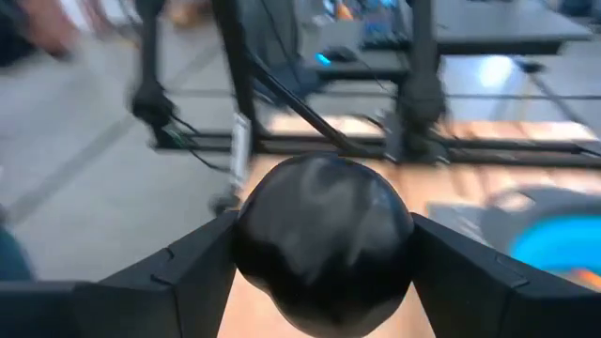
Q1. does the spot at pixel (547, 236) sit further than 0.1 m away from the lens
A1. yes

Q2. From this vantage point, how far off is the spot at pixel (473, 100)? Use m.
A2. ~2.54 m

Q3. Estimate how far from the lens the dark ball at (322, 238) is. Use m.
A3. ~0.08 m

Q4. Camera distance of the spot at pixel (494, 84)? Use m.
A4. ~2.72 m

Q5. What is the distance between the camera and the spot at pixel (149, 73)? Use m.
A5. ~0.67 m

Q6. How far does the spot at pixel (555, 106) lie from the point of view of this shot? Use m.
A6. ~2.38 m

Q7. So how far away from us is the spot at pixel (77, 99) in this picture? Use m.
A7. ~3.09 m

